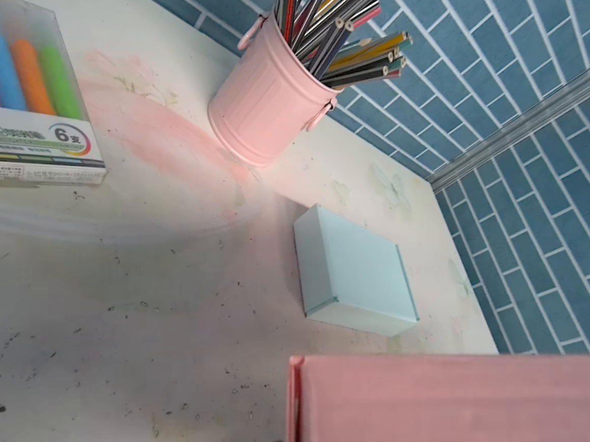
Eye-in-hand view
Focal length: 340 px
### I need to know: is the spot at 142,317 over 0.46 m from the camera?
No

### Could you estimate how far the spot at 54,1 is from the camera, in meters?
Around 0.318 m.

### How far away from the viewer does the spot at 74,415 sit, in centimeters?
Maybe 18.1 cm.

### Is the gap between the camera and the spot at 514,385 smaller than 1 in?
No

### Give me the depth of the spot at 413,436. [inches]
The depth is 2.4 in.

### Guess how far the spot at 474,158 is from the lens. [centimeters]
Depth: 83.5 cm.

